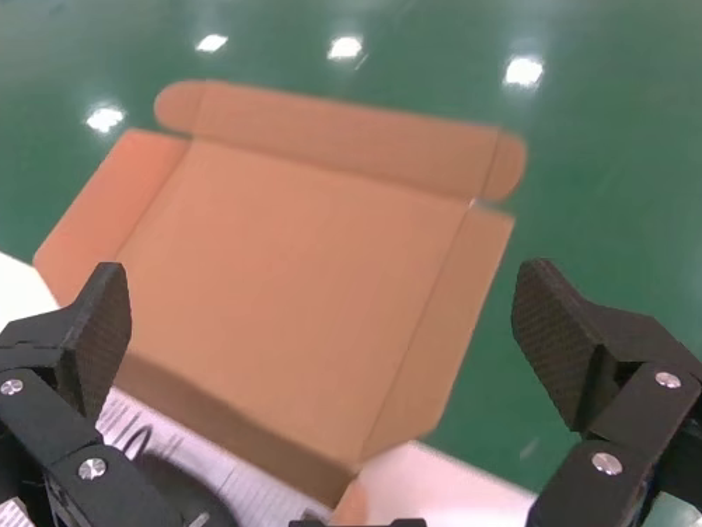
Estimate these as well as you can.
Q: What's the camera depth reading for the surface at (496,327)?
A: 0.464 metres
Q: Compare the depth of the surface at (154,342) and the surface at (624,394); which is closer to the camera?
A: The surface at (624,394)
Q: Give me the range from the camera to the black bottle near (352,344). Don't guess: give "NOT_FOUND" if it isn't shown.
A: NOT_FOUND
